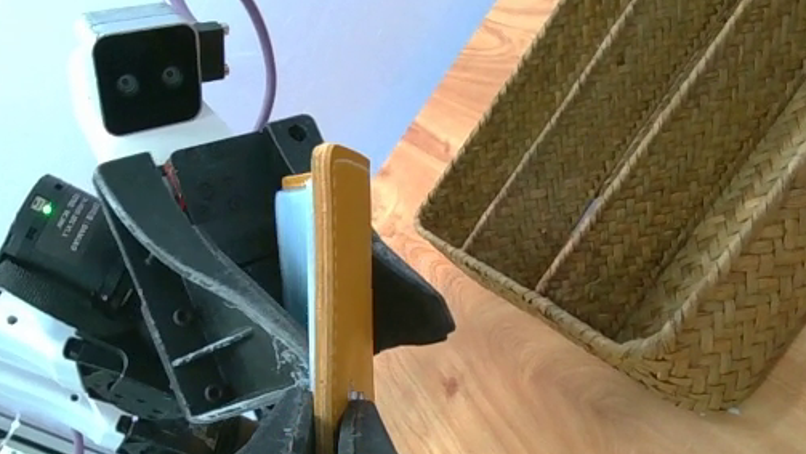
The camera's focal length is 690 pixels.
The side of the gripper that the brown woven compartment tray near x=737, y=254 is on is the right.
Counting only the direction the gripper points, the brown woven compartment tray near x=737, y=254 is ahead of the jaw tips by 11 cm.
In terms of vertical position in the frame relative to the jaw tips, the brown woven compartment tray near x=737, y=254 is further up.
